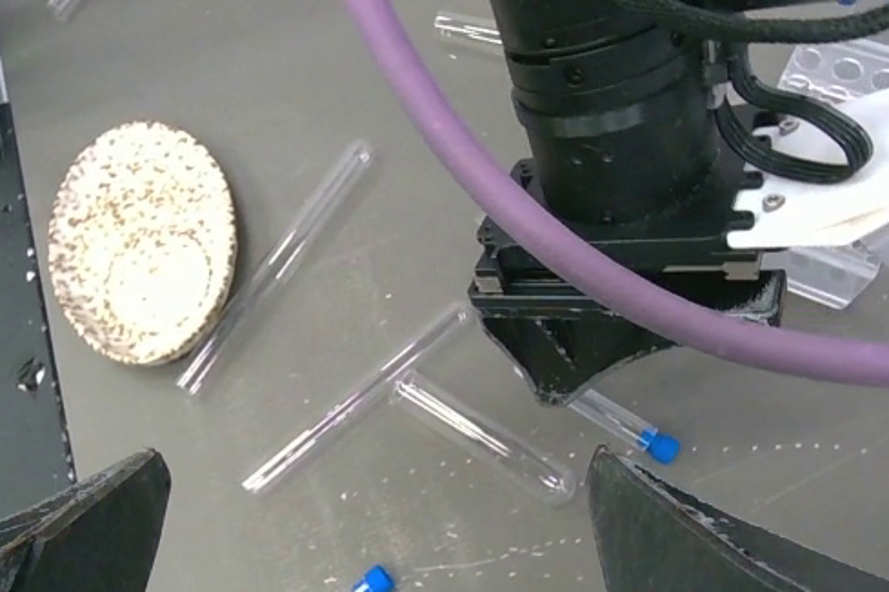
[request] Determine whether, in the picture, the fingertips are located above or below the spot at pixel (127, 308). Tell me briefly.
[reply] In the picture, the fingertips are below the spot at pixel (127, 308).
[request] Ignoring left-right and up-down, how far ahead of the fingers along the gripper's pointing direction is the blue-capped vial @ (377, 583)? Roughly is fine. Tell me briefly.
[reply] Roughly 6 cm.
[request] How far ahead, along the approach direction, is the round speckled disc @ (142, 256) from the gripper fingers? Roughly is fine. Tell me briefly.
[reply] 24 cm forward.
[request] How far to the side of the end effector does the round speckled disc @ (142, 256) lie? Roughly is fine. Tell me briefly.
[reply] Estimate: 14 cm left.
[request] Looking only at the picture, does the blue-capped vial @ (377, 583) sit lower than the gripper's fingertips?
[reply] Yes.
